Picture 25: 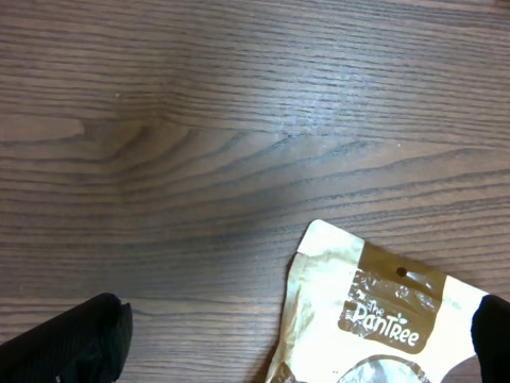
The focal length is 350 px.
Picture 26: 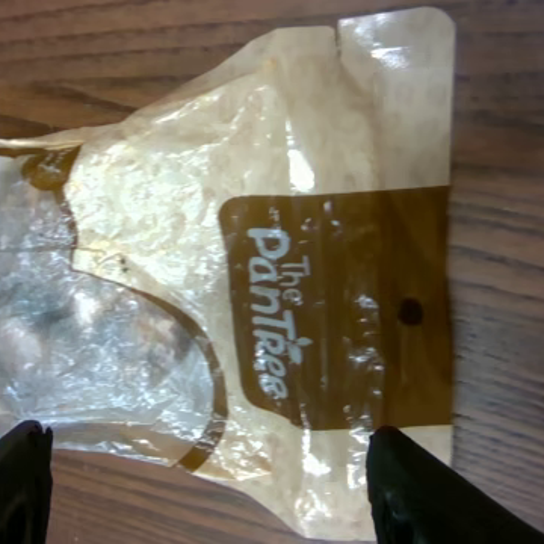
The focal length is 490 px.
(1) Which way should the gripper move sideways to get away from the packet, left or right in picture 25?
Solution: left
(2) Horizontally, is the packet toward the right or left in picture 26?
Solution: left
